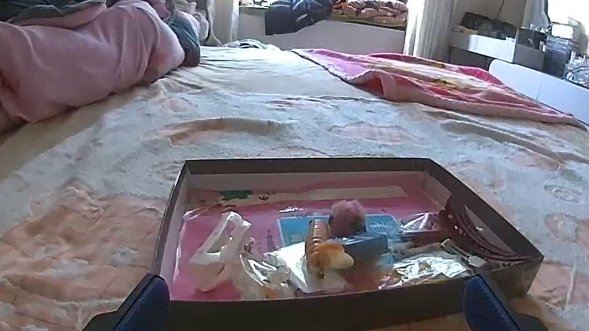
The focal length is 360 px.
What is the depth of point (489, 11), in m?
2.77
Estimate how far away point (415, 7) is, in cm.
268.5
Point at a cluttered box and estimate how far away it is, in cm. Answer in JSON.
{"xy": [313, 246], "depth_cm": 26.0}
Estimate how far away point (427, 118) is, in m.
0.75
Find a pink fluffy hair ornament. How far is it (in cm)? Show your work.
Pixel: (349, 217)
Opposite edges: (328, 219), (366, 217)
Size in the image = sqrt((366 - 328)^2 + (219 - 217)^2) = 38 px
Real size: about 3.3 cm
Distance = focal length * real size / size in the image = 360 * 3.3 / 38 = 31.3 cm
